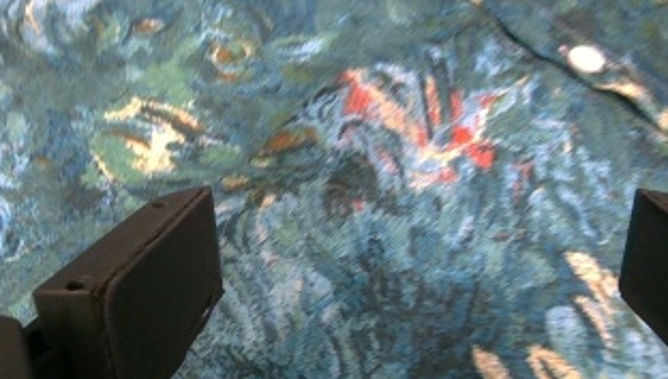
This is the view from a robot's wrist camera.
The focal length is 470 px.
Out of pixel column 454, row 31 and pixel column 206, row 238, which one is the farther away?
pixel column 454, row 31
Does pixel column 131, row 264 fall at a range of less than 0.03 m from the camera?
no
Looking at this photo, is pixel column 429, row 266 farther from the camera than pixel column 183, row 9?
no
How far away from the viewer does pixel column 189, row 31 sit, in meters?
0.164
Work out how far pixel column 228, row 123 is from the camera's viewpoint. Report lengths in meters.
0.149
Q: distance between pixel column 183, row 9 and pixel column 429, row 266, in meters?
0.122
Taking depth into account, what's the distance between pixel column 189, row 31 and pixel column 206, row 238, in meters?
0.097
